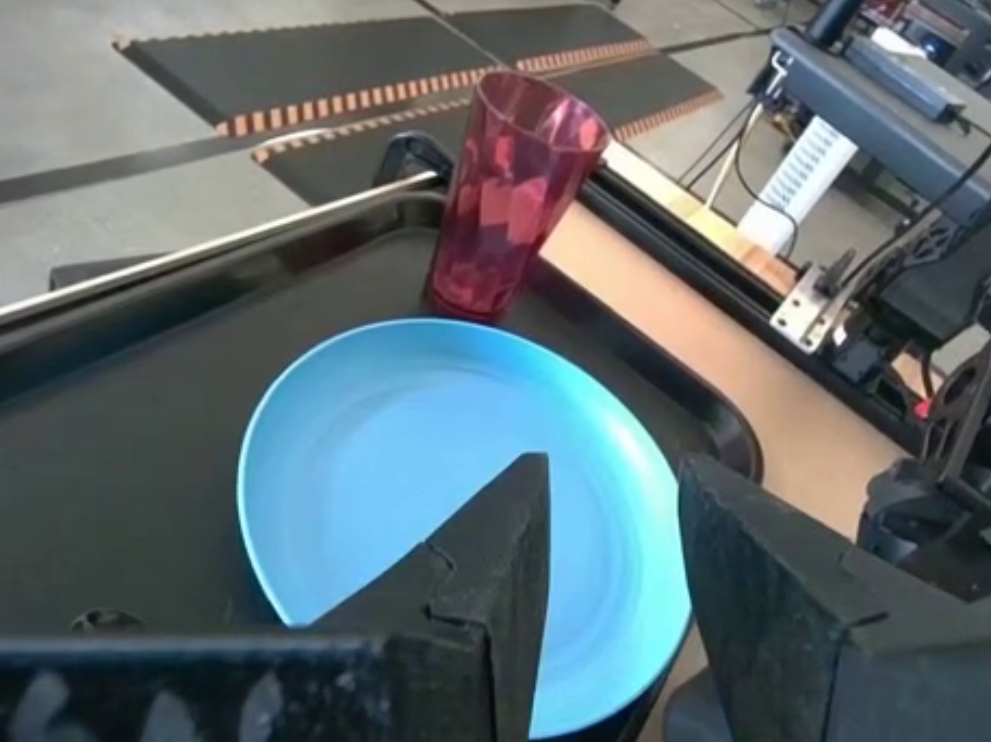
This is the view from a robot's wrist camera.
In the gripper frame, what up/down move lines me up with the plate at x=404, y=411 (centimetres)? down by 11.5 centimetres
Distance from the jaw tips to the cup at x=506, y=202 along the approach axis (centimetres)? about 35.8 centimetres
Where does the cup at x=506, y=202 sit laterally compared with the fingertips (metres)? left by 0.041 metres
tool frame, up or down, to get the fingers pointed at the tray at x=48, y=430 down
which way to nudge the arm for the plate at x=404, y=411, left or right left
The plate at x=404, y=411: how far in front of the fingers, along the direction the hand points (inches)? about 11.2 inches
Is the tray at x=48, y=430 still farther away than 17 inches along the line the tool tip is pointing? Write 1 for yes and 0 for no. 0
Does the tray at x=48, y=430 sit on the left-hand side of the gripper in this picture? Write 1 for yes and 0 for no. 1
